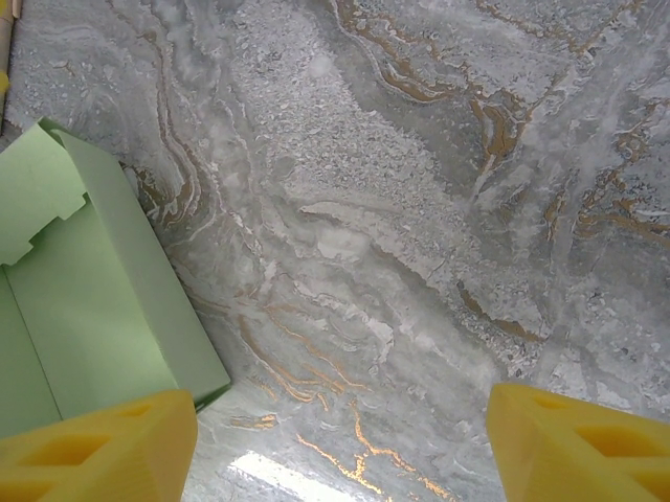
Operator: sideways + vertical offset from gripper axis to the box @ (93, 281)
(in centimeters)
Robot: Left 13.6 cm / down 4.0 cm
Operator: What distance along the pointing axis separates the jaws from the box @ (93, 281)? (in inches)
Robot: 5.1 in
